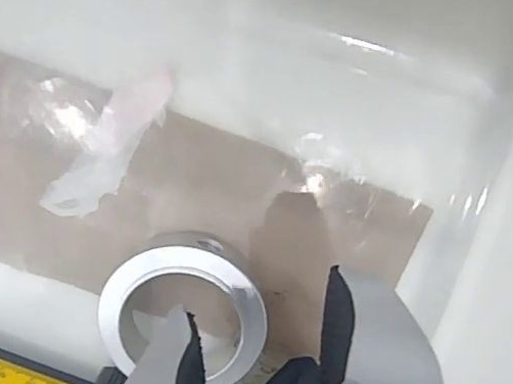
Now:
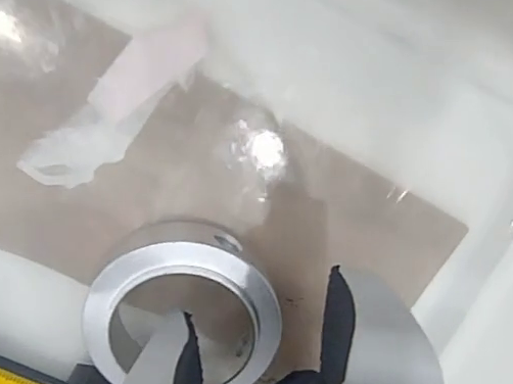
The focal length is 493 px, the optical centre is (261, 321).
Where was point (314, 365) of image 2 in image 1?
[312, 354]
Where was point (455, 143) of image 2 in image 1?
[402, 136]
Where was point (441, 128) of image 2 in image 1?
[387, 125]
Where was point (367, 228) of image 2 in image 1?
[337, 221]
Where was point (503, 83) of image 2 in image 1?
[435, 78]
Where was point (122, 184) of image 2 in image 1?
[122, 209]
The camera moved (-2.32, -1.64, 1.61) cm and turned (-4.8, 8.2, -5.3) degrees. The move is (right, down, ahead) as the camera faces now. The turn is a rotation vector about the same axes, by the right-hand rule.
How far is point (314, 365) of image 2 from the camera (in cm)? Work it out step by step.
Match in image 1: (312, 354)
Lens distortion: small
With the camera's turn undone = (312, 354) rotated by (4.8, -8.2, 5.3) degrees = (240, 314)
Disparity in x = 240 − 314 = -74 px
Pixels from centre = 240 − 261 = -21 px
Depth = (focal length × move right − pixels from centre × move ahead) / disparity = (493 × (-2.32) − (-21) × 1.61) / (-74) = (-1143.76 − (-33.81)) / (-74) = -1109.95 / (-74) = 15.0 cm
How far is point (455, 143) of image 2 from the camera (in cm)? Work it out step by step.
Match in image 1: (402, 136)
Lens distortion: small
With the camera's turn undone = (402, 136) rotated by (4.8, -8.2, 5.3) degrees = (350, 105)
Disparity in x = 350 − 455 = -105 px
Pixels from centre = 350 − 261 = 89 px
Depth = (focal length × move right − pixels from centre × move ahead) / disparity = (493 × (-2.32) − 89 × 1.61) / (-105) = (-1143.76 − 143.29) / (-105) = -1287.05 / (-105) = 12.3 cm
